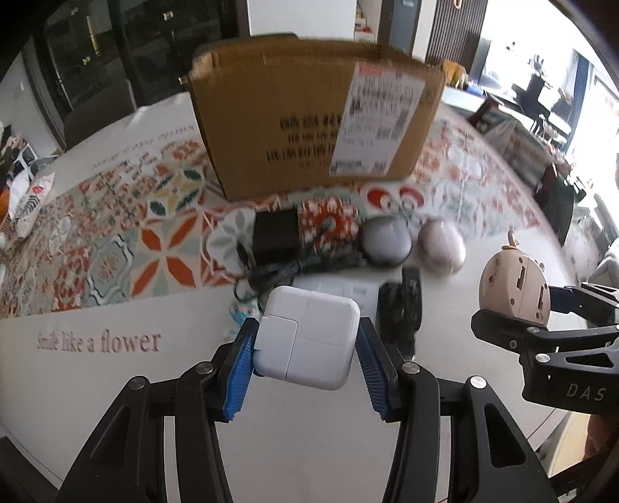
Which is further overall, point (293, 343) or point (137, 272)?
point (137, 272)

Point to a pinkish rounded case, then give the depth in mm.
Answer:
(441, 247), 201 mm

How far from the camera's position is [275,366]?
0.096 m

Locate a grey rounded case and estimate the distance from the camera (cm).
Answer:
(384, 240), 20.2 cm

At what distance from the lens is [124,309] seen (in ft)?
0.643

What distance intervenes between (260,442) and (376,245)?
0.193 metres

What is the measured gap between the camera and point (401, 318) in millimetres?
169

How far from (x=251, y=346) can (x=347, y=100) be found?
196 mm

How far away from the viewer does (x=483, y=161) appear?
12.73 inches

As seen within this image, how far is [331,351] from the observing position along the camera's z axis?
0.097 metres

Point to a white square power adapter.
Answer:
(307, 336)

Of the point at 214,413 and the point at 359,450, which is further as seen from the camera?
the point at 359,450

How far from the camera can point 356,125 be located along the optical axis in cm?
19.2

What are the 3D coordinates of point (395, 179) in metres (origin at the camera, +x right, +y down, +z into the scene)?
(0.113, -0.107, 0.276)

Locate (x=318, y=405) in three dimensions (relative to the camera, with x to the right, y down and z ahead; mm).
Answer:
(9, 112, 164)

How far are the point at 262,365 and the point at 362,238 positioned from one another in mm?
146

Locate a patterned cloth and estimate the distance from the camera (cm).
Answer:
(115, 240), 23.7 cm

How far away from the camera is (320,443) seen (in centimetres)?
14.9

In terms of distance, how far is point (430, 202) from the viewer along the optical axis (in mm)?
263

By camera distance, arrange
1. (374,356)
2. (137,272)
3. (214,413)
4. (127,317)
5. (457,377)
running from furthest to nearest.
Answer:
1. (137,272)
2. (127,317)
3. (457,377)
4. (374,356)
5. (214,413)

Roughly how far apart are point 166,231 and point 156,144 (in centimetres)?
23.6

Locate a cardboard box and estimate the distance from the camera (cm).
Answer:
(309, 115), 17.5 cm

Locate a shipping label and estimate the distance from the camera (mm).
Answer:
[381,120], 188 mm
